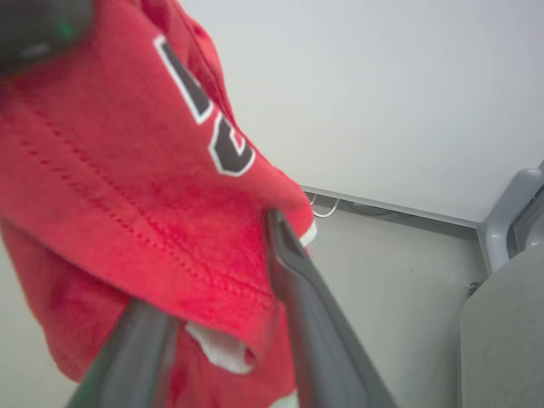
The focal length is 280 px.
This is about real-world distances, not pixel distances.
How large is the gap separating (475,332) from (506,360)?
0.089 metres

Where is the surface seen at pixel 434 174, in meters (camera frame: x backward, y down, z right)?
(-0.642, -0.063, 0.348)

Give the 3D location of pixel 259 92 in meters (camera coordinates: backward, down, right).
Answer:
(-0.638, -0.257, -0.029)

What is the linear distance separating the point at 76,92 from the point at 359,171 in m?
0.687

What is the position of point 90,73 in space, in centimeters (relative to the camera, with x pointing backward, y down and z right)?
(-5.9, -3.0, -4.2)

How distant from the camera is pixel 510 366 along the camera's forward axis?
1.065 ft

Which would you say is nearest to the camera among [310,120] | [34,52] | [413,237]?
[34,52]

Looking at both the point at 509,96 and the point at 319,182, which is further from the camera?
the point at 319,182

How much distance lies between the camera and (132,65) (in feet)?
0.201

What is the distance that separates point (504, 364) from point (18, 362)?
0.806 m

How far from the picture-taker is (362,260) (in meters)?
0.702

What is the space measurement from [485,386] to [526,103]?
45.3 centimetres

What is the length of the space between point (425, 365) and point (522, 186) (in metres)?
0.400

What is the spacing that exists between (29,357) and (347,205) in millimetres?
849

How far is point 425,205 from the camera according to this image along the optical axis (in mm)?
702

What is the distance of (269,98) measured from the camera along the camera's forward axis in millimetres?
641

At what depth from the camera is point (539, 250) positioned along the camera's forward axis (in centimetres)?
38.3

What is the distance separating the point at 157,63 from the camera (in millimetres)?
64

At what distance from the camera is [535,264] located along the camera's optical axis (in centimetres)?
36.8

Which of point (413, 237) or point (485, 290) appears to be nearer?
point (485, 290)

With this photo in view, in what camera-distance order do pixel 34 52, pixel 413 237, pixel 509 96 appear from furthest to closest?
pixel 413 237 > pixel 509 96 > pixel 34 52

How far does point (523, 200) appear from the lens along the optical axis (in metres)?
0.616

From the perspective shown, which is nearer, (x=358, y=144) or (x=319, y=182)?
(x=358, y=144)
